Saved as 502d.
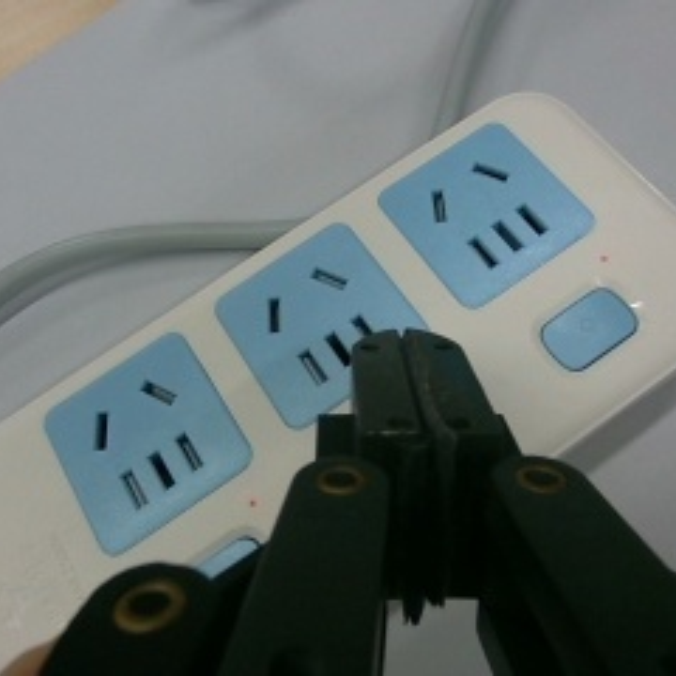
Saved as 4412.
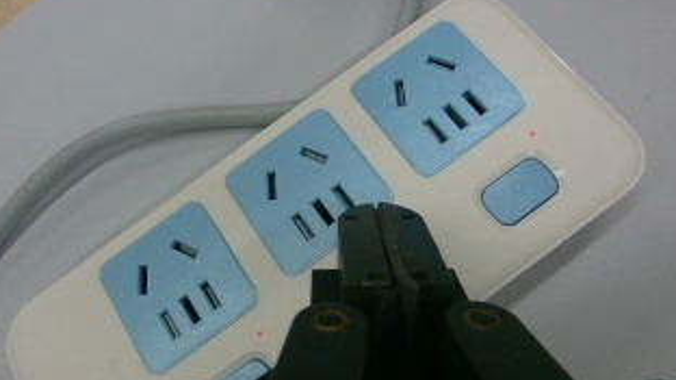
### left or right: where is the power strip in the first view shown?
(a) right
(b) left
a

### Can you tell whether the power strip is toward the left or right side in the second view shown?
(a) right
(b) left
a

